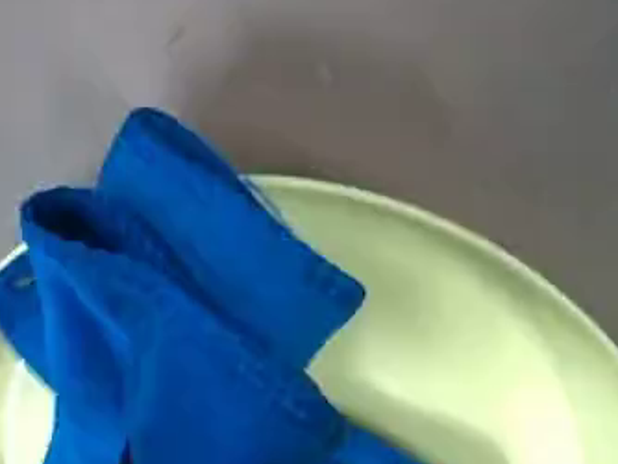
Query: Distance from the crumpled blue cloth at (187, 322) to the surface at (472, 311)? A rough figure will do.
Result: 7 cm
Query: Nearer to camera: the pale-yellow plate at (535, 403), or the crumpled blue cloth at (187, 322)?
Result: The crumpled blue cloth
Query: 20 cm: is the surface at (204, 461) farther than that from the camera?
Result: No
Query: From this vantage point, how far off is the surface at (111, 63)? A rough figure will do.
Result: 17 cm
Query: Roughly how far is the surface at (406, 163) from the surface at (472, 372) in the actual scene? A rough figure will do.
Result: 5 cm
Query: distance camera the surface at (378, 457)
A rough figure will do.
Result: 18 cm
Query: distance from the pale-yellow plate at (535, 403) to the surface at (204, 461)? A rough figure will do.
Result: 9 cm
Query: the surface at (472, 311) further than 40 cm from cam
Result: No
